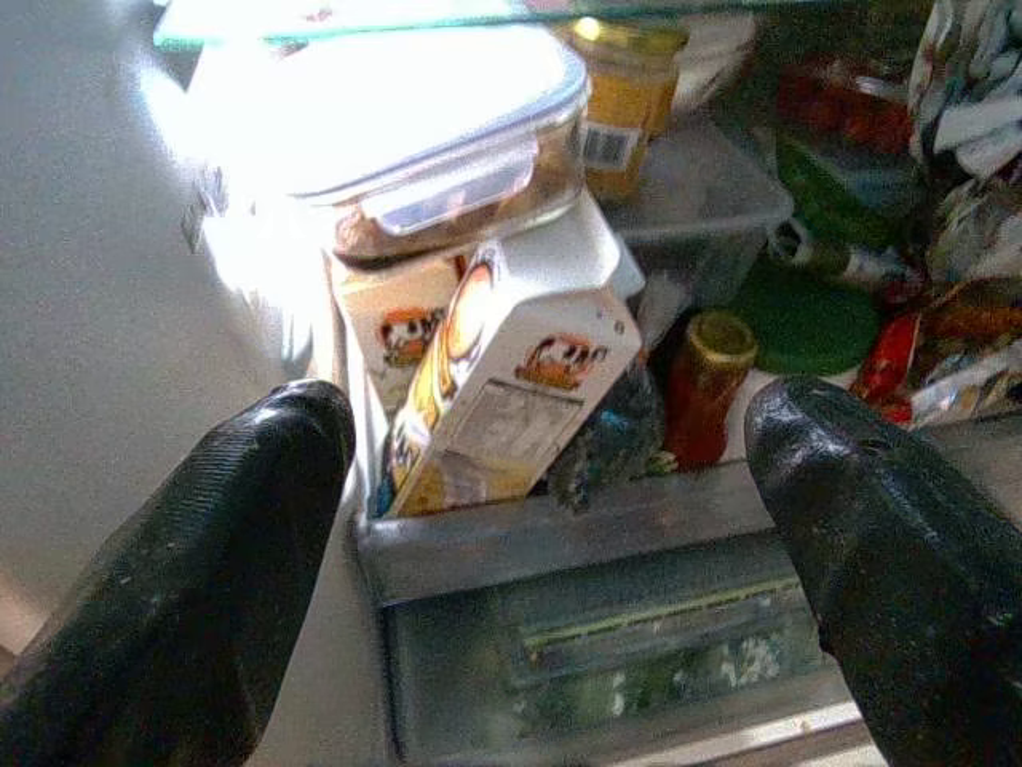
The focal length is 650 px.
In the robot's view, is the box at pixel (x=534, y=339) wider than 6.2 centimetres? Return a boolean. true
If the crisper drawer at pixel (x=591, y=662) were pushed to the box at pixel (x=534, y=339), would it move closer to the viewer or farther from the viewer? closer
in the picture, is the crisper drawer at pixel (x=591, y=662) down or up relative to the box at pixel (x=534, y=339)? down
